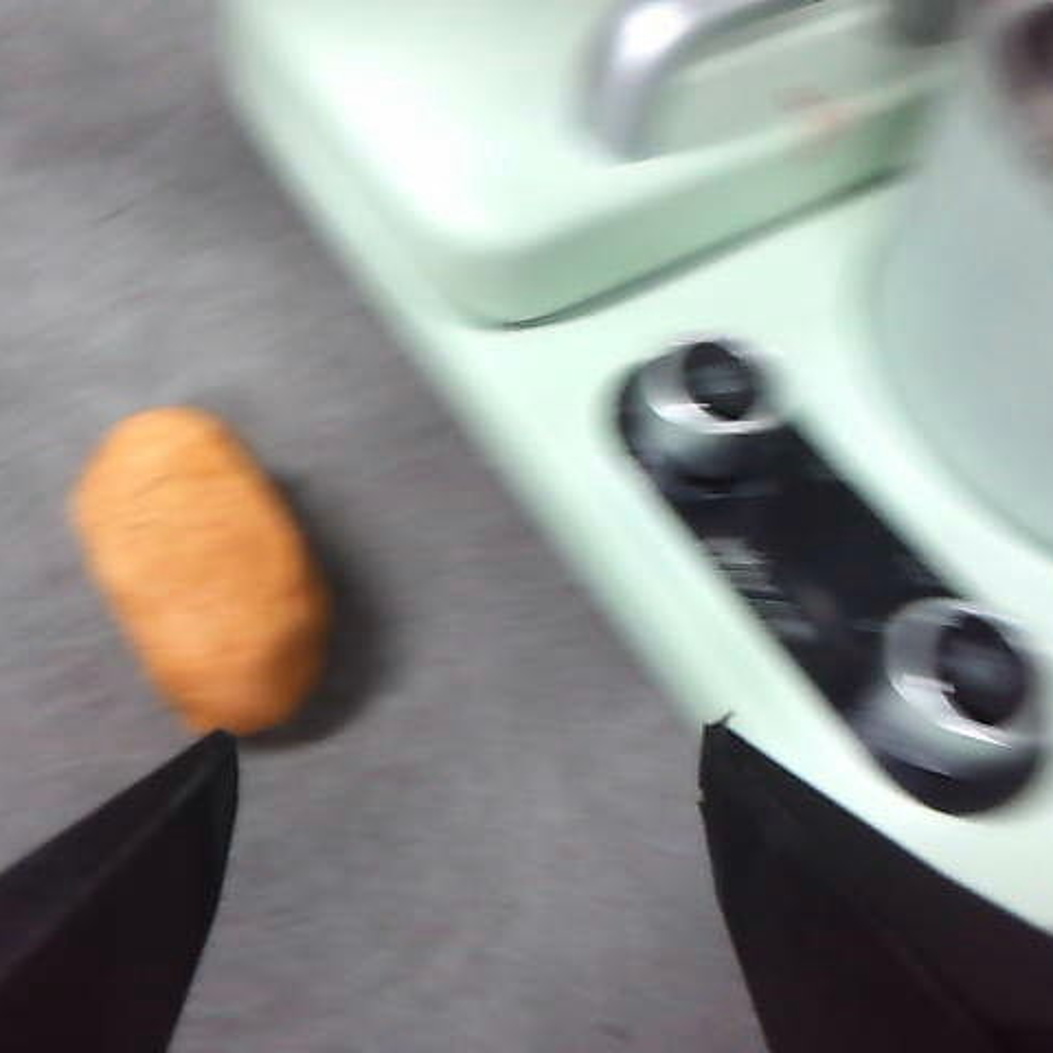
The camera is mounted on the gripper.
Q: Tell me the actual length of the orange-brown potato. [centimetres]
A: 9 cm.
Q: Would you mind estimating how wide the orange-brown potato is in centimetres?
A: 5 cm.
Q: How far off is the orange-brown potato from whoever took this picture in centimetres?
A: 25 cm.
